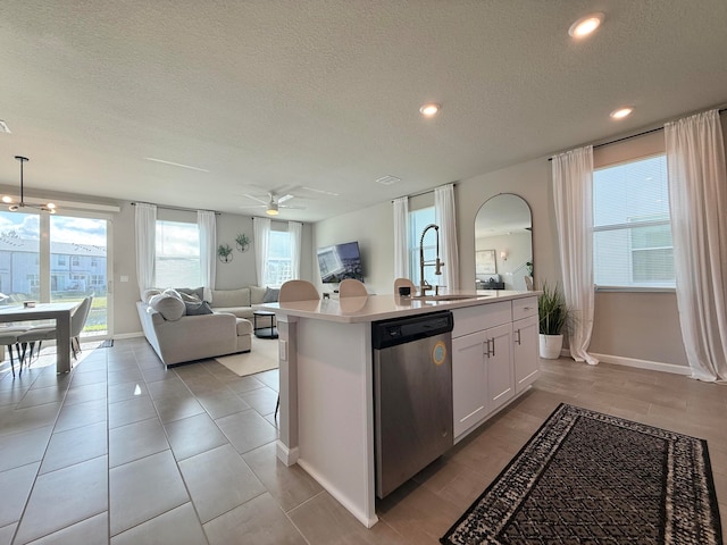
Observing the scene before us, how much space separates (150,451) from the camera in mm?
1791

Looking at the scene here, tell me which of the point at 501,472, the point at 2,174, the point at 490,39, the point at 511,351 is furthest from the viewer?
the point at 2,174

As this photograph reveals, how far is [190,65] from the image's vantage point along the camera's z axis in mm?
2021

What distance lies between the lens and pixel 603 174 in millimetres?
3426

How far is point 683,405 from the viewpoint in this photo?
2252 millimetres

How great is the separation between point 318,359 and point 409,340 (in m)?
0.49

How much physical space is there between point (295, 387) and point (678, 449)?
7.49ft

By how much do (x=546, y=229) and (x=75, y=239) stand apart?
303 inches

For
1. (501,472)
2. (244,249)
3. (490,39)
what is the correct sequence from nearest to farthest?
(501,472) → (490,39) → (244,249)

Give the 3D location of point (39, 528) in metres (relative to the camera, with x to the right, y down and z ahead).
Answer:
(-1.39, 1.10, 1.23)

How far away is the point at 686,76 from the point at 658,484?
293 centimetres

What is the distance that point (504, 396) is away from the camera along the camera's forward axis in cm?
212

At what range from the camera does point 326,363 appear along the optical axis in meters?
1.44

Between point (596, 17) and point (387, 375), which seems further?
point (596, 17)

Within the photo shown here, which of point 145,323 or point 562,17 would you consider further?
point 145,323

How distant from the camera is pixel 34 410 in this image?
2350 mm

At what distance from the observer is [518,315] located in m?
2.36

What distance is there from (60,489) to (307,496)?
127 centimetres

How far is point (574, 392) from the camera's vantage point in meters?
2.57

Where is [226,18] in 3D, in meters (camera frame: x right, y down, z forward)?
(-0.79, -1.47, 1.67)

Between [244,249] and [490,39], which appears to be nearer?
[490,39]

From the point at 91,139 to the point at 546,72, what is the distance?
4369 mm

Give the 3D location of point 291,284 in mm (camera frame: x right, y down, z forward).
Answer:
(-541, 90, 2154)
